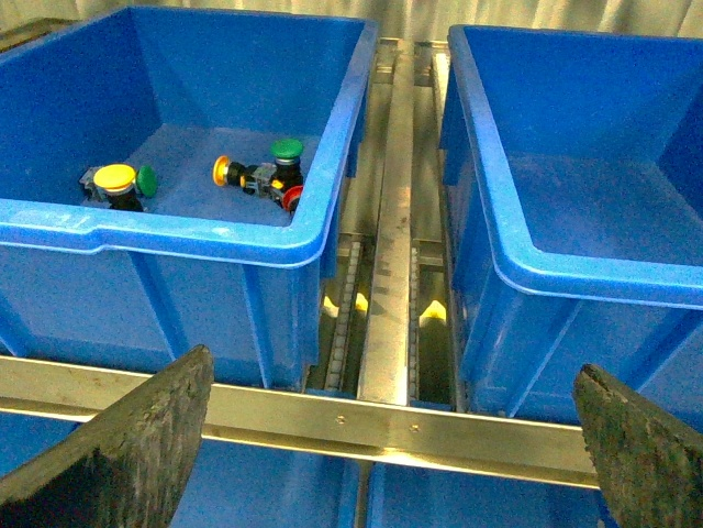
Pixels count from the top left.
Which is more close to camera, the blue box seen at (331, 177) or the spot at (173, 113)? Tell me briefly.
The closer one is the blue box seen at (331, 177).
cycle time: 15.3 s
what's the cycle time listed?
The cycle time is 15.3 s.
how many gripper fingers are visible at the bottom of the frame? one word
Two
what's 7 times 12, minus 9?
It's 75
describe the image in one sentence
Two blue plastic bins sit side by side on a metal-railed rack, the left one holding a few small black parts with colored caps and the right one empty, with dark gripper fingers at the bottom edges.
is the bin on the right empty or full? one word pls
Empty
